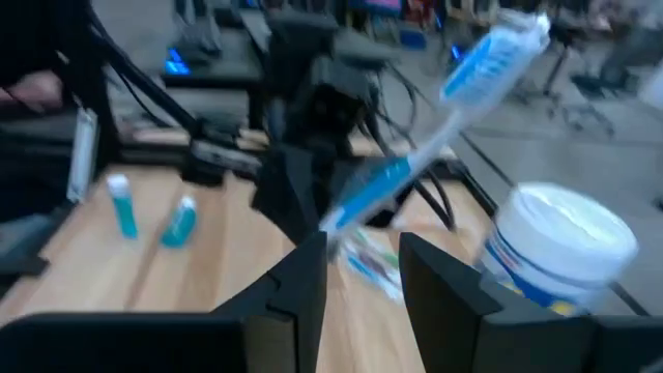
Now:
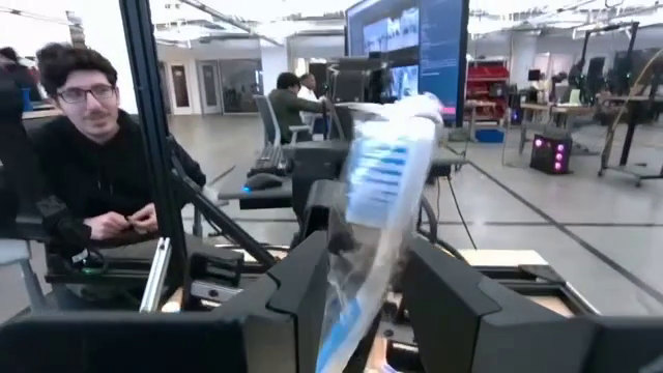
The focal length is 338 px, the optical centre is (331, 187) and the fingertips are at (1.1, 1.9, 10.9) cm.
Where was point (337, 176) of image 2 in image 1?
[330, 55]
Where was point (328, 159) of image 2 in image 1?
[318, 35]
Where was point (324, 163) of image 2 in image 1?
[316, 39]
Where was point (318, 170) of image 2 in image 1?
[308, 46]
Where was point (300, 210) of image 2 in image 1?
[288, 88]
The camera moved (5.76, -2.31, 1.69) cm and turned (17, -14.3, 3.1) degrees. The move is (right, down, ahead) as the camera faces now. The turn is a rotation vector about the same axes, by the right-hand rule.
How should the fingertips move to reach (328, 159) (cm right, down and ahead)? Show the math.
In image 1: (318, 35)
Lens distortion: small
Without the rotation = (318, 35) rotated by (-17, 14.3, -3.1) degrees = (396, 142)
Parallax in x = 396 - 328 = 68 px
Pixels from centre = 396 - 331 = 65 px
Depth = (focal length · move right - pixels from centre · move ahead) / parallax = (338 · 5.76 - 65 · 1.69) / 68 = (1946.88 - 109.85) / 68 = 1837.03 / 68 = 27.0 cm
Right of the camera = (x - centre x) · depth / focal length = (328 - 331) · 27.0 / 338 = -0.2 cm
Down from the camera = (y - centre y) · depth / focal length = (159 - 187) · 27.0 / 338 = -2.2 cm
From the fingertips = (right, down, depth) - fingertips = (-0.2, -2.2, 27.0) - (1.1, 1.9, 10.9) = (-1.3, -4.1, 16.1) cm
Between the fingers? no
